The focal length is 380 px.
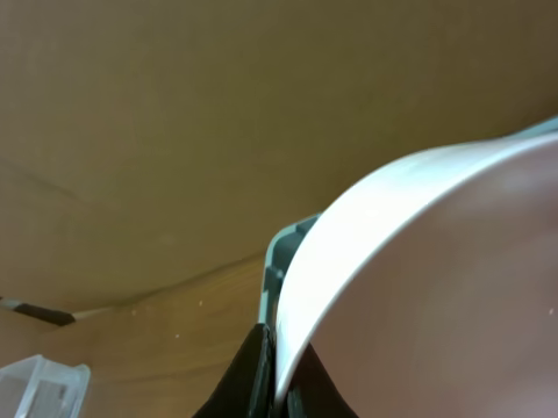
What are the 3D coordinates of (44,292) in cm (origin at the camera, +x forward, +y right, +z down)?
(85.7, -53.9, 19.1)

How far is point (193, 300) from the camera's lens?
2.144 ft

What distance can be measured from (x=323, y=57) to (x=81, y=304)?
85.8 centimetres

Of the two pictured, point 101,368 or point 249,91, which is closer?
point 249,91

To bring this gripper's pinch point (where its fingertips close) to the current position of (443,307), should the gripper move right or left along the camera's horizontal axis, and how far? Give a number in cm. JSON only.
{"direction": "right", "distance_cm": 6.0}

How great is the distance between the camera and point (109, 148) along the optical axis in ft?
1.376

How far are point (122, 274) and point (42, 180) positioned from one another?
285 millimetres

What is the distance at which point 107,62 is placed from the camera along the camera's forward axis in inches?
12.97

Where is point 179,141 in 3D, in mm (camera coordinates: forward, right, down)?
(402, -106, -73)

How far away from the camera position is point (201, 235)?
561mm

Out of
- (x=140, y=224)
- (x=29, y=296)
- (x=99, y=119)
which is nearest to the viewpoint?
(x=99, y=119)

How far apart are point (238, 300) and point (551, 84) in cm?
45.4

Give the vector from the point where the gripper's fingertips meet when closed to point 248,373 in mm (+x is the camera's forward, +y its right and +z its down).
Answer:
(-27, -4, -5)

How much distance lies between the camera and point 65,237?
61.0cm

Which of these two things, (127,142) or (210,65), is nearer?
(210,65)

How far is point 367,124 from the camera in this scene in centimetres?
35.9

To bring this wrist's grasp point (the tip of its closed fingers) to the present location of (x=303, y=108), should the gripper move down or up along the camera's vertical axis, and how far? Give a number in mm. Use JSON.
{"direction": "up", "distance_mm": 128}

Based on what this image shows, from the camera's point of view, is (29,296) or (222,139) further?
(29,296)

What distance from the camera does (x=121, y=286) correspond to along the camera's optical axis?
76.7 centimetres

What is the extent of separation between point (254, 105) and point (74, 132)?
0.204 meters

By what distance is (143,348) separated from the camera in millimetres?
691

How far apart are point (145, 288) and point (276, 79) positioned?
0.582m

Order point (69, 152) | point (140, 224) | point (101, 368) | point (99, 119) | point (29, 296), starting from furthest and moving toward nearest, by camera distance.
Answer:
point (29, 296), point (101, 368), point (140, 224), point (69, 152), point (99, 119)

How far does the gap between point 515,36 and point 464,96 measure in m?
0.058

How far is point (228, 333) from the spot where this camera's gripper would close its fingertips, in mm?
482

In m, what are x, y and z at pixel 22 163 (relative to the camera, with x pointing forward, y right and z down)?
(0.452, -0.312, -0.056)

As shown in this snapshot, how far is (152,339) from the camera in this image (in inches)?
26.95
